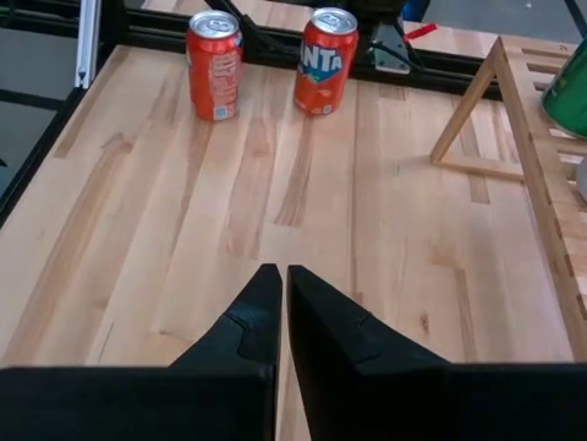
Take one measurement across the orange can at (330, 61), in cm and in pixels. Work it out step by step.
Physical size ≈ 6.2 cm
Opposite edges: (299, 55), (350, 66)
Size in the image = √((350 - 299)² + (66 - 55)²) = 52 px
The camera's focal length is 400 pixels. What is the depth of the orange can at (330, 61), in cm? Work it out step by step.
Depth = focal length · physical size / size in the image = 400 · 6.2 / 52 = 47.7 cm
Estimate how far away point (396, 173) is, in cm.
49.2
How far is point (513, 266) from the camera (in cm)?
42.6
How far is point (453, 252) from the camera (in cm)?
43.2
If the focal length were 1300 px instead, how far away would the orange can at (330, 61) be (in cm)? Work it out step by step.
Depth = focal length · physical size / size in the image = 1300 · 6.2 / 52 = 155.0 cm
